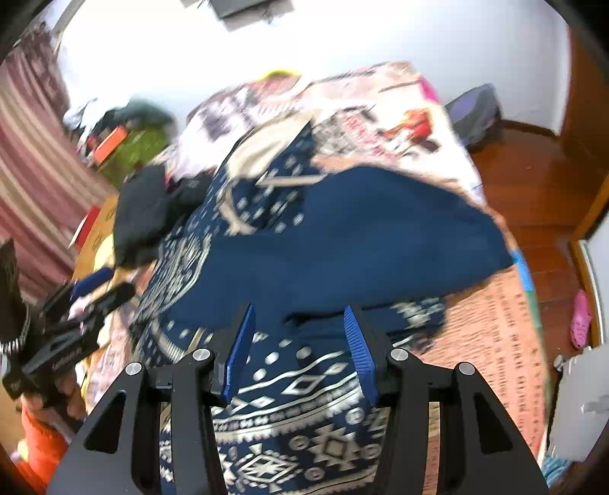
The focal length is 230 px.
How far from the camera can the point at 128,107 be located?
1.029 metres

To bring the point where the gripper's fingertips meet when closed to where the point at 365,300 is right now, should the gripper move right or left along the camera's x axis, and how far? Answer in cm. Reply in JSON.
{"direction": "right", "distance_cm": 4.9}

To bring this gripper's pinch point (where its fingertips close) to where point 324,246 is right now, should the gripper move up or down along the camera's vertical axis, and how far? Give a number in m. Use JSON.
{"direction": "up", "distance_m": 0.041}

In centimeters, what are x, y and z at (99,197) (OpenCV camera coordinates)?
(-153.0, -42.1, 130.1)

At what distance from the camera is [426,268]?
0.162 metres

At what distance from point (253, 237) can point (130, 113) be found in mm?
1582

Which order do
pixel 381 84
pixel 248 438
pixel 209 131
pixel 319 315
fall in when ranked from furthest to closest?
1. pixel 209 131
2. pixel 381 84
3. pixel 319 315
4. pixel 248 438

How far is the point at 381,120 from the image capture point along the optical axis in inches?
18.75

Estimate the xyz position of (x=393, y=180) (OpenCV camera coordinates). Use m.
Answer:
(0.088, -0.065, 0.194)

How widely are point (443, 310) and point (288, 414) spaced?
0.140 m

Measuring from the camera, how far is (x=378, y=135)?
449mm

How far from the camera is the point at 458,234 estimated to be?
0.576 ft

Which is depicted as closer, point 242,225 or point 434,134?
point 242,225

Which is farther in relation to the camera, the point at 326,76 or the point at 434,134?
the point at 326,76

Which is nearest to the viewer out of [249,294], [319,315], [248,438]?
[248,438]

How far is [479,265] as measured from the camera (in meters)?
0.162

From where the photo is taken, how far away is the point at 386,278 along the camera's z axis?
16.4 cm

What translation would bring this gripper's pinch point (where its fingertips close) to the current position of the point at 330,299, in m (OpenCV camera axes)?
(0.024, -0.001, 0.043)

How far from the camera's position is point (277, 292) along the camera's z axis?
22.5cm

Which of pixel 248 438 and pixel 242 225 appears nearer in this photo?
pixel 248 438

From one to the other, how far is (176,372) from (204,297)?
0.230 metres

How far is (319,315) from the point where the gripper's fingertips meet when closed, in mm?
63

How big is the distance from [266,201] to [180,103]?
5.252 ft

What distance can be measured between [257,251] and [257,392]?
17.4 cm

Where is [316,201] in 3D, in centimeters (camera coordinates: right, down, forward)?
(1.8, -4.6, 21.0)

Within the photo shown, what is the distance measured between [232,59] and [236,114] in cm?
89.4

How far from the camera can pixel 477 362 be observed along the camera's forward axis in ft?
0.454
